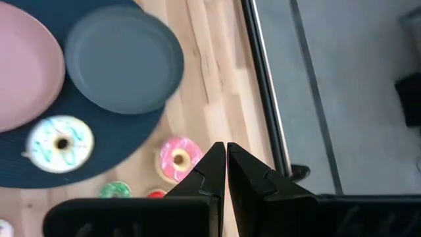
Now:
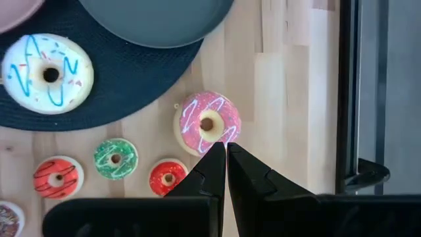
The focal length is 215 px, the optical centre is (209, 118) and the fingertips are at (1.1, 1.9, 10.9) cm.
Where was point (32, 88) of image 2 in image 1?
[52, 155]
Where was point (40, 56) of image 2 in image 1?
[56, 132]
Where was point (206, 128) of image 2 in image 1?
[178, 162]
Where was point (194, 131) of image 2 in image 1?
[170, 166]
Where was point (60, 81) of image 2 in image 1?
[71, 148]
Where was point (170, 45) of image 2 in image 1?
[143, 110]
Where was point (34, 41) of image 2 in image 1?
[51, 123]
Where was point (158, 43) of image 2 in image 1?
[135, 110]
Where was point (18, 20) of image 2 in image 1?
[37, 110]
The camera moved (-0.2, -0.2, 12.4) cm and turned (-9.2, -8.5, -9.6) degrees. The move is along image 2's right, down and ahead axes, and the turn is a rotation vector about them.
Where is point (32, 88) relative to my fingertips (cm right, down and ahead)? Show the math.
Match in image 1: (52, 155)
Lens distortion: small
Without the rotation = (52, 155) rotated by (9.2, 8.5, 9.6) degrees = (96, 97)
Disparity in x = 96 − 32 = 64 px
Pixels from centre = 96 − 209 = -113 px
Depth = (focal length × move right − pixels from centre × move ahead) / disparity = (215 × (-0.2) − (-113) × 12.4) / 64 = (-43 − (-1401.2)) / 64 = 1358.2 / 64 = 21.2 cm
Right of the camera ≈ -17.7 cm
Down from the camera ≈ -3.0 cm
From the fingertips = (right, down, depth) − fingertips = (-17.7, -3.0, 21.2) − (1.1, 1.9, 10.9) = (-18.8, -4.9, 10.3) cm
Is that point where the fingertips would close? no
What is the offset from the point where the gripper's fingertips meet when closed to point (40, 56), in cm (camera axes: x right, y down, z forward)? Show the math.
Match in image 1: (56, 132)
Lens distortion: small
Without the rotation = (56, 132) rotated by (9.2, 8.5, 9.6) degrees = (101, 76)
Disparity in x = 101 − 40 = 61 px
Pixels from centre = 101 − 209 = -108 px
Depth = (focal length × move right − pixels from centre × move ahead) / disparity = (215 × (-0.2) − (-108) × 12.4) / 61 = (-43 − (-1339.2)) / 61 = 1296.2 / 61 = 21.2 cm
Right of the camera ≈ -16.9 cm
Down from the camera ≈ -6.3 cm
From the fingertips = (right, down, depth) − fingertips = (-16.9, -6.3, 21.2) − (1.1, 1.9, 10.9) = (-18.0, -8.2, 10.3) cm
Is that point where the fingertips would close? no
